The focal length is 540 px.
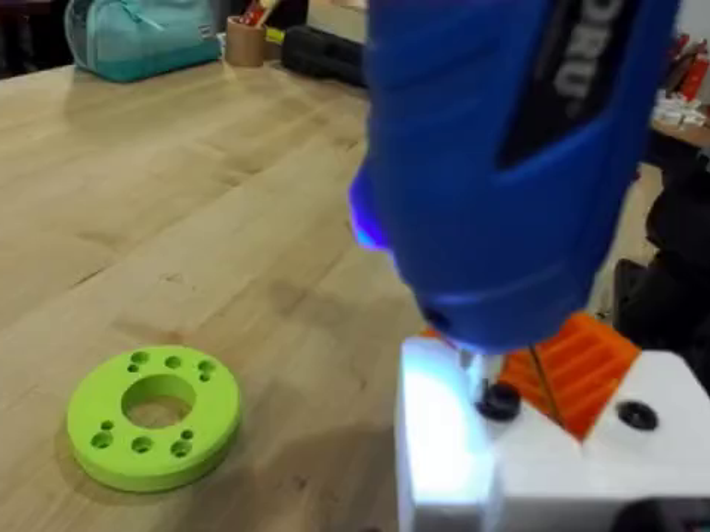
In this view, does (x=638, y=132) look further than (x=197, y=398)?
No

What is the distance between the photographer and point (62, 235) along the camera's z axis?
1.429 feet

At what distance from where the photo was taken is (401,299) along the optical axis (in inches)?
17.94

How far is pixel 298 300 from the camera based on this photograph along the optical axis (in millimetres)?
427

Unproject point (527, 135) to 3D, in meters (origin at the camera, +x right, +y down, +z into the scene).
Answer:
(0.025, -0.019, 0.076)

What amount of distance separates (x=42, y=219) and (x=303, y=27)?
57.8 centimetres

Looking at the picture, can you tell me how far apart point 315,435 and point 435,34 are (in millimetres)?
292

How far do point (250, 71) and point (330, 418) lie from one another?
0.646 m

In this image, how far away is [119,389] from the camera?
306 millimetres

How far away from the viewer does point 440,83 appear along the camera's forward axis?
0.077 metres

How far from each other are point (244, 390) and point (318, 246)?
180mm

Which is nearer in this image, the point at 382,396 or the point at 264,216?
the point at 382,396

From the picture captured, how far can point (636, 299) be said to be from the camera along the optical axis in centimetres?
47.5

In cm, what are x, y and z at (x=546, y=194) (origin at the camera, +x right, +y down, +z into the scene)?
(2.9, -1.1, 8.0)

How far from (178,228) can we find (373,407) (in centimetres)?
23.8

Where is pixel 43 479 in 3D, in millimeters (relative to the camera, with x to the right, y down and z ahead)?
(-157, 108, 279)

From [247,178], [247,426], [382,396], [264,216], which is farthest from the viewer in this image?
[247,178]

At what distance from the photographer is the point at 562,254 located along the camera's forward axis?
0.087 meters

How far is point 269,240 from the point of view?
48.5 centimetres

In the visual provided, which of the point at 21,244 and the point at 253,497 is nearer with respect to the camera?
the point at 253,497

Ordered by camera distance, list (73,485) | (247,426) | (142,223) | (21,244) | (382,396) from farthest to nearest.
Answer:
1. (142,223)
2. (21,244)
3. (382,396)
4. (247,426)
5. (73,485)

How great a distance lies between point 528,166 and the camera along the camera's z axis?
0.078m

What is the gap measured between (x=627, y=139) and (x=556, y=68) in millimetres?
18
